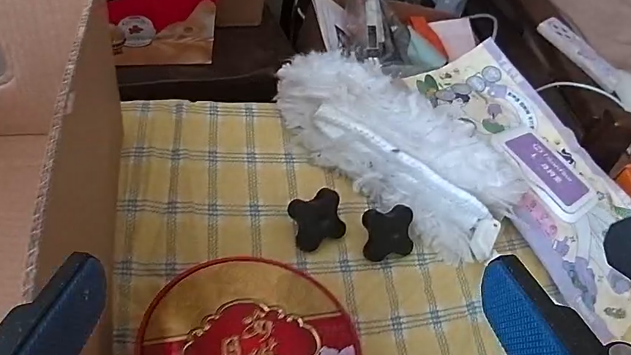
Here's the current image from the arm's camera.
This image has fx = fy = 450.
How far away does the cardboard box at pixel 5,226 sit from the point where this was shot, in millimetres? 261 millimetres, roughly.
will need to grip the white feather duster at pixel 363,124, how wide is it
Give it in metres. Around 0.083 metres, I'd say.
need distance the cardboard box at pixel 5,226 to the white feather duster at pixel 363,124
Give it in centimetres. ~26.8 centimetres
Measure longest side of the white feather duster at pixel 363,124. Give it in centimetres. My estimate is 20.0 centimetres.
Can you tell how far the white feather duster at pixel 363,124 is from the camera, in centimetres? It's about 32.7 centimetres away.
